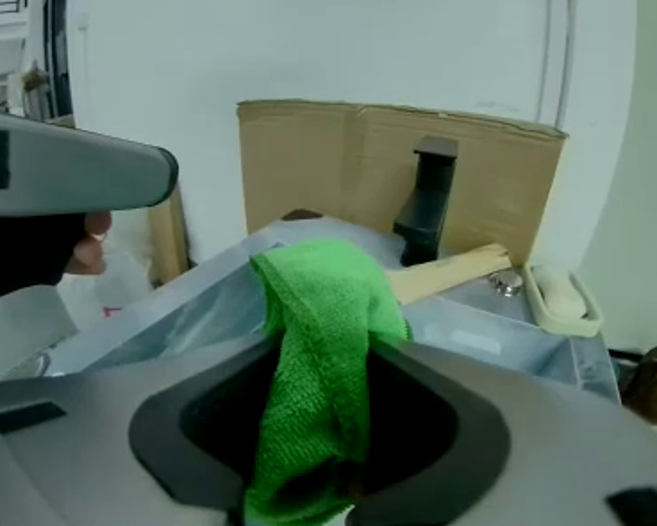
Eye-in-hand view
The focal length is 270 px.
[request] Is the spot at pixel (522, 166) nearer to the point the photo was taken from than the spot at pixel (402, 109)? True or false?
[reply] True
[request] Q: distance between the spot at pixel (300, 371) and the spot at pixel (402, 109) (inches)?
[reply] 15.4 in or so.
[request] Work out how far the spot at pixel (522, 166) is from the spot at pixel (527, 350). Report lengths in inches.
[reply] approx 9.5 in
[request] What's the depth of the spot at pixel (175, 318) in this frame (inches)?
[reply] Maybe 11.6 in.
[request] Distance between the spot at pixel (547, 352) and the spot at pixel (416, 271) please
Report lengths in inches.
[reply] My estimate is 7.5 in.
[request] When you look at this picture and think about how far things are from the camera, which would you say is nearer, the spot at pixel (300, 371) or the spot at pixel (547, 352)?
[reply] The spot at pixel (300, 371) is nearer.
[request] From this vantage point, how far off is the spot at pixel (416, 271) (inches)?
[reply] The depth is 12.8 in.
